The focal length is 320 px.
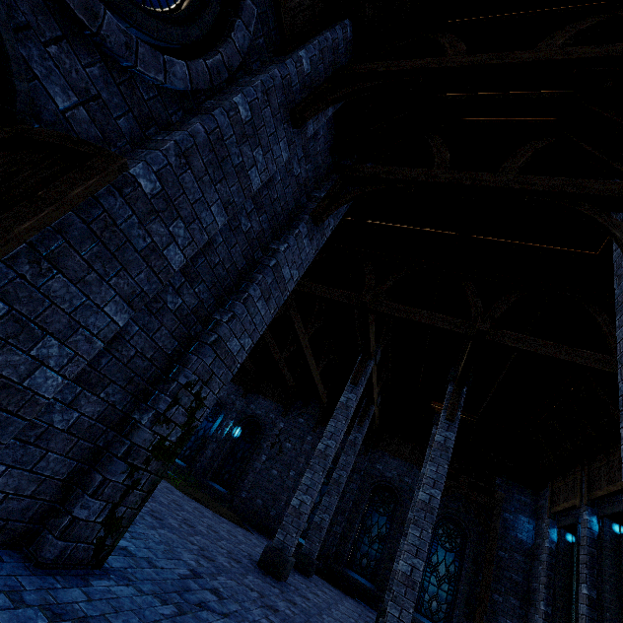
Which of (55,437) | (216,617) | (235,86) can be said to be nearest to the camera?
(55,437)

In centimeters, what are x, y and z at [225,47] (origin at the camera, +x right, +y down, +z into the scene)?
(-93, -284, 339)

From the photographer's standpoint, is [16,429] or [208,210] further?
[208,210]

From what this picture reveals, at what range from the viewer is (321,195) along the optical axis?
224 inches

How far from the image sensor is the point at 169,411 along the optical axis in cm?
364

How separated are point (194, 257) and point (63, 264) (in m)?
1.54

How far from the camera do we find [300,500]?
28.7 ft

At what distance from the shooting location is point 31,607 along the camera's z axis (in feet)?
7.52

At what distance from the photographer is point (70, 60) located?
2.37 metres

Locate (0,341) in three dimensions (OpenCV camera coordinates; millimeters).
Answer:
(-2094, 204, 2116)

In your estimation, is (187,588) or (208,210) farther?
(187,588)

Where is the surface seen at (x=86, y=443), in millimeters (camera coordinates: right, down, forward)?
(-2259, 1321, 3154)

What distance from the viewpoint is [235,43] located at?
348 cm

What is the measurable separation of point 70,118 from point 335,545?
17.0m

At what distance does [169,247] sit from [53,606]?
3.04 meters

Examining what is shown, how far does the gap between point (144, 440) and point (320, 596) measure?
353 inches

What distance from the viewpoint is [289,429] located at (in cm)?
1793

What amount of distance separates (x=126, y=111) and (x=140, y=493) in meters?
3.93

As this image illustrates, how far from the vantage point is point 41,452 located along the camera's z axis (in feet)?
9.20

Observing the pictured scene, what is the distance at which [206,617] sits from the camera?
3.74m

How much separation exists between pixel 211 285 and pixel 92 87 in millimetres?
2214

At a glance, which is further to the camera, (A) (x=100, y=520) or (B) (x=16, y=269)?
(A) (x=100, y=520)

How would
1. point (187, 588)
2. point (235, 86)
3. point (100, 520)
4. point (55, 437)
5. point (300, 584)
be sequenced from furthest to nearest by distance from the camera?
1. point (300, 584)
2. point (187, 588)
3. point (235, 86)
4. point (100, 520)
5. point (55, 437)
